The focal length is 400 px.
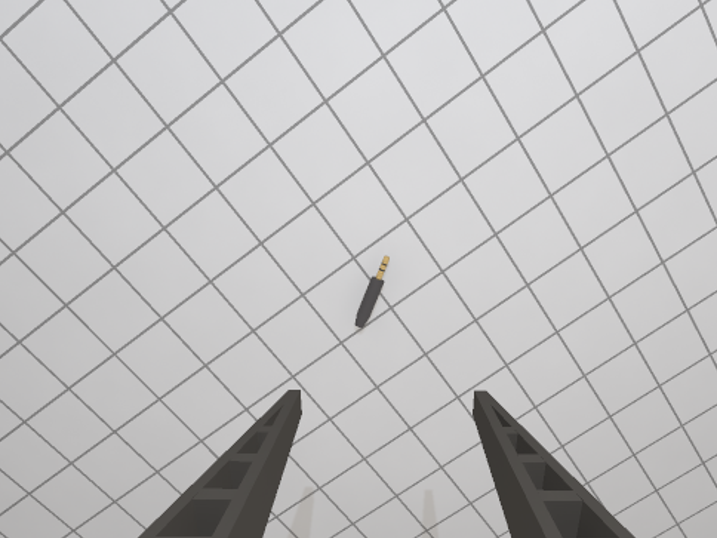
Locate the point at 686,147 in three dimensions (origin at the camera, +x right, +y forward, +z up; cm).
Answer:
(18.3, 21.7, 6.6)

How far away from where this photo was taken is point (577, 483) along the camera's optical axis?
8.1cm

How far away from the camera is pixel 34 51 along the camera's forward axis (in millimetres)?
215

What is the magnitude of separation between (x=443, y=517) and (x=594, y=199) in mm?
229

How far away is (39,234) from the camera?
230mm

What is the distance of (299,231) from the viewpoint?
8.97 inches

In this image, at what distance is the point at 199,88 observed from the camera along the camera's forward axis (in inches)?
8.51

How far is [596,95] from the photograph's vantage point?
0.213 metres

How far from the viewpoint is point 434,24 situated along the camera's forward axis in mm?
209

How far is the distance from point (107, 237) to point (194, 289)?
5.2 cm

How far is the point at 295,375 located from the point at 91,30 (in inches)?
8.00

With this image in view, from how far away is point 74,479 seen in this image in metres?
0.257

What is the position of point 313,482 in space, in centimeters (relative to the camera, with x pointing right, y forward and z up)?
(-2.9, 25.6, -14.3)

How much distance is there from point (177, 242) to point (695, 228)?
0.297m
